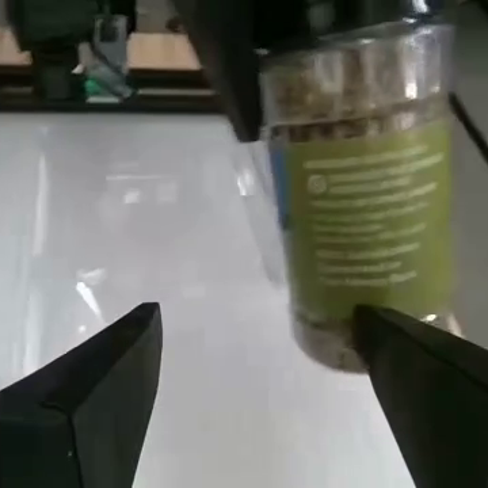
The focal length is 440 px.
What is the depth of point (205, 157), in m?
0.54
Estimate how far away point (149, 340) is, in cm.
8.9
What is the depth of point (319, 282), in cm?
10.5
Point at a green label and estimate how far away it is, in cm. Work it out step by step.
Pixel: (368, 191)
Endpoints: (286, 233), (448, 217)
Apparent size = sqrt((448 - 286)^2 + (233 - 217)^2) = 163 px
Actual size ≈ 3.8 cm
Distance = focal length * actual size / apparent size = 440 * 3.8 / 163 = 10.3 cm
